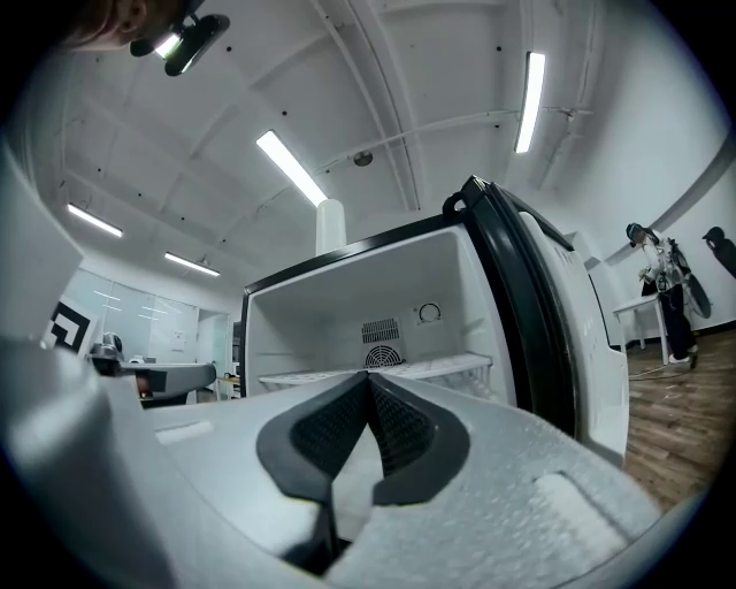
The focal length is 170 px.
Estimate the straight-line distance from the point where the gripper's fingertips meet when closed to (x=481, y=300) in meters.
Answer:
0.14

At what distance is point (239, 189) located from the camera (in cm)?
205.7

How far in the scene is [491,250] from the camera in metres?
0.14

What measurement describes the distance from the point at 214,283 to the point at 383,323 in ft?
16.41

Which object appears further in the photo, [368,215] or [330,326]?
[368,215]

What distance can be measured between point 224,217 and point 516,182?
492.6cm

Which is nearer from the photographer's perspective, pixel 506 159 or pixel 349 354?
pixel 349 354

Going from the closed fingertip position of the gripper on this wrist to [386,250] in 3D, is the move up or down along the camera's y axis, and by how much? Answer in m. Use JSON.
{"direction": "up", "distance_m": 0.100}

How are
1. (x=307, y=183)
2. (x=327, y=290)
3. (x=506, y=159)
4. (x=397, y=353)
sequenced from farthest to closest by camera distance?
1. (x=506, y=159)
2. (x=307, y=183)
3. (x=397, y=353)
4. (x=327, y=290)

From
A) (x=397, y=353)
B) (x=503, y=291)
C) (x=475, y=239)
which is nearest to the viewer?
(x=503, y=291)

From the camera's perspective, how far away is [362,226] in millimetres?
2989

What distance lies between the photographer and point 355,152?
1436 millimetres

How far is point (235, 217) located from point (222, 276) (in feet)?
6.28

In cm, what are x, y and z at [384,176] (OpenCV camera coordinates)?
(23.1, -160.3, 225.0)

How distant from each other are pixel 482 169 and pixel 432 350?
9.941 ft

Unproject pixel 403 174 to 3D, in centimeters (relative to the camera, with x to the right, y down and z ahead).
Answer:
(48.2, -158.7, 215.4)

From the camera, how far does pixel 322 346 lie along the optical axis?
42.8 centimetres

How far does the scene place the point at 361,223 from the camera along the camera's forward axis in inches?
118.24

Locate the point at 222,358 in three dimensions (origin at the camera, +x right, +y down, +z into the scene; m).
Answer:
(-3.619, 1.754, 3.373)

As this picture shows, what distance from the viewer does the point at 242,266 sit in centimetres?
352.0

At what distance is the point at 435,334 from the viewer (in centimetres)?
34.5

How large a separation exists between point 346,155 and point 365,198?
1.09 meters

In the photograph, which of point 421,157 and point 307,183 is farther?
point 421,157

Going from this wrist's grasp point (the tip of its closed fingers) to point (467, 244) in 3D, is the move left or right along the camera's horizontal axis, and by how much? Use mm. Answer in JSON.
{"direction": "right", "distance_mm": 117}

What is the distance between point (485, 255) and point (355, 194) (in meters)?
2.74

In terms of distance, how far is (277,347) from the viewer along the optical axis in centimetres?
31.6

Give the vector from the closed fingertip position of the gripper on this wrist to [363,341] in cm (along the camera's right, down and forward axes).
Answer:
(-0.4, 7.3, 29.3)
